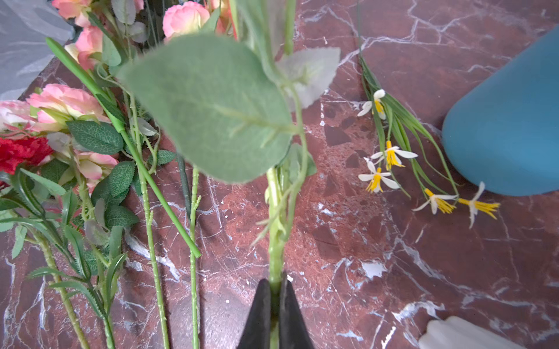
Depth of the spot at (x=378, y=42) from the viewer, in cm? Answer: Close to 24.6 centimeters.
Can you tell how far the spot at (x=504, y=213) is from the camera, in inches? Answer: The depth is 7.1 inches.
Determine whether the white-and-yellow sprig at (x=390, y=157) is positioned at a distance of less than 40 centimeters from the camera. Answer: Yes.
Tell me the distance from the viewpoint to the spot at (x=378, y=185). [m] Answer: Approximately 0.194 meters.
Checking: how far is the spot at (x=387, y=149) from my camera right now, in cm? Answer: 17.7 centimeters from the camera.
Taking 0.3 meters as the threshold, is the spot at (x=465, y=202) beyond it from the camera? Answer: No.
